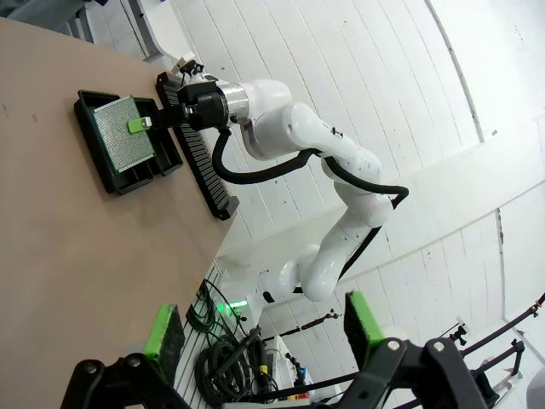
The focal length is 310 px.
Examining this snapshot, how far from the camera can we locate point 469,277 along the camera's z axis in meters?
2.187

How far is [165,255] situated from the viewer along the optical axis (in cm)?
56.4

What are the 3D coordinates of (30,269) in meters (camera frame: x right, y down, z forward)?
(-0.262, 0.066, 0.257)

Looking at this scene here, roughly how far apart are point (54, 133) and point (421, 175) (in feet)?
6.948

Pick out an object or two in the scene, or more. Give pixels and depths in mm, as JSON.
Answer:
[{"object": "BCB", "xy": [120, 131], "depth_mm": 461}]

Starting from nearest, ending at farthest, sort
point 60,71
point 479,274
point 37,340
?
point 37,340 < point 60,71 < point 479,274

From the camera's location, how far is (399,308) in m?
2.313

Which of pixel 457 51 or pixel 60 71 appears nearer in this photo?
pixel 60 71

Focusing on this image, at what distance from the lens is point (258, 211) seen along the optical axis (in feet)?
7.085

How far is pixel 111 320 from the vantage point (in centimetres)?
35.2

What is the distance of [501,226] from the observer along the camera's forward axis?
6.631 feet

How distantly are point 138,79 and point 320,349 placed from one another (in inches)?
98.21

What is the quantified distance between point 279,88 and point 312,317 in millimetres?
2080

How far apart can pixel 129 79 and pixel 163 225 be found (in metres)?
0.381

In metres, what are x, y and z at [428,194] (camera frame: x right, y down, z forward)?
(1.121, -0.099, 2.001)

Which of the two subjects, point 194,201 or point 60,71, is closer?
point 60,71

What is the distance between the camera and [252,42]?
1892mm

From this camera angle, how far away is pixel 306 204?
2.112 meters
